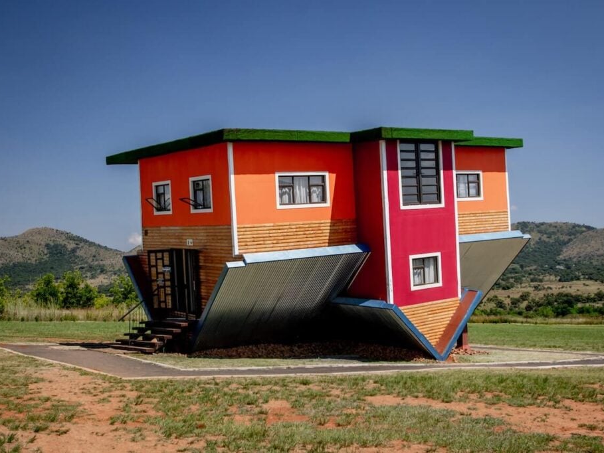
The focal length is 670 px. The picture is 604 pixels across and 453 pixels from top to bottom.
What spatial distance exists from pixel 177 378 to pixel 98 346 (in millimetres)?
7226

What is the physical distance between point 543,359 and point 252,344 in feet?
31.3

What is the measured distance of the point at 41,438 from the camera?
1000 cm

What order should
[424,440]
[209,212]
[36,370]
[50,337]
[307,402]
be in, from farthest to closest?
1. [50,337]
2. [209,212]
3. [36,370]
4. [307,402]
5. [424,440]

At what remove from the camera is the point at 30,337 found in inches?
921

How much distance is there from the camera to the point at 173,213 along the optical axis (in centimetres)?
2171

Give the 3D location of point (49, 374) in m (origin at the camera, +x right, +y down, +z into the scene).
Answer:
(-5.38, 3.16, 14.46)

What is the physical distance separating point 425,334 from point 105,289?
207 feet

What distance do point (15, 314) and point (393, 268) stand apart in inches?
830

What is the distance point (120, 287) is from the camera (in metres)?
57.7

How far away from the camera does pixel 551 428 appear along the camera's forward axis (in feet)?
36.9

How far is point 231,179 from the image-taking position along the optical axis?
1864 cm

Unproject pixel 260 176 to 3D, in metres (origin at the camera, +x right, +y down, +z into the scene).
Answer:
(-1.19, -1.43, 19.18)

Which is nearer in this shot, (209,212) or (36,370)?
(36,370)

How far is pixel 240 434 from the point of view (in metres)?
10.5

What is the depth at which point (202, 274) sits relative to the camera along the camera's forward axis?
20252 millimetres

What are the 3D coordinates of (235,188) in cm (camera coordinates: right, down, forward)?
(-184, -106, 1873)

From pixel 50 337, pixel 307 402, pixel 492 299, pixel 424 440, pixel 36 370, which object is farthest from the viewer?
pixel 492 299

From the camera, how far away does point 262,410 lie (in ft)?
39.0

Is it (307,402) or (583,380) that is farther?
(583,380)

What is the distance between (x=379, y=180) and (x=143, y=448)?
1254 centimetres

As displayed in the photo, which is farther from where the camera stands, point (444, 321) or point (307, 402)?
point (444, 321)

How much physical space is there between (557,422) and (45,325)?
76.2 ft
